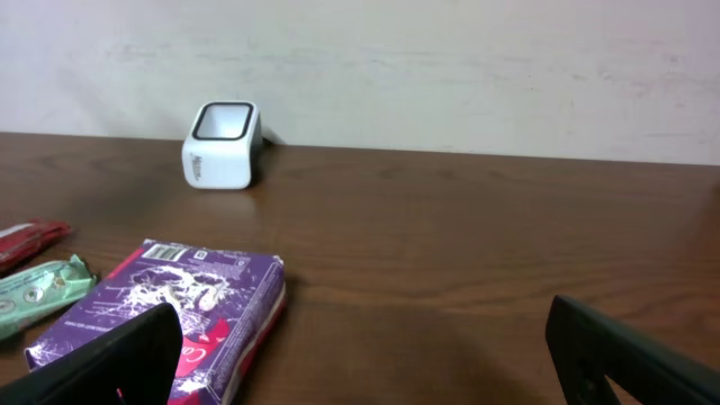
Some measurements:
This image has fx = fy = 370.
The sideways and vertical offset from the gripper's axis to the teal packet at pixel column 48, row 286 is 249 mm left and 112 mm down.
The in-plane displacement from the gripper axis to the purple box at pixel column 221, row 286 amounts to 95 mm left and 88 mm down.
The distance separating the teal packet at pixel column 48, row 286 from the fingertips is 318 mm.
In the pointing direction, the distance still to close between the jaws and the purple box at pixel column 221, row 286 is 133 mm.
